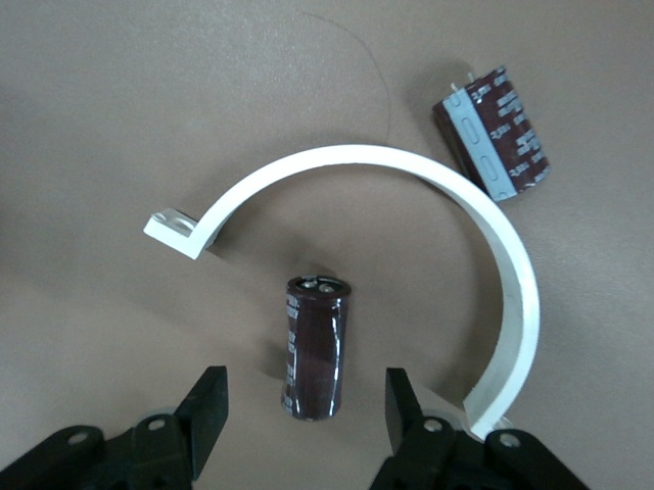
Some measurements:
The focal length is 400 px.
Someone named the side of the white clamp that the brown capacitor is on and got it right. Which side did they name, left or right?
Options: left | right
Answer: left
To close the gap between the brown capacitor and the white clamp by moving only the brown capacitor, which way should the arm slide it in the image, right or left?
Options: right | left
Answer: right
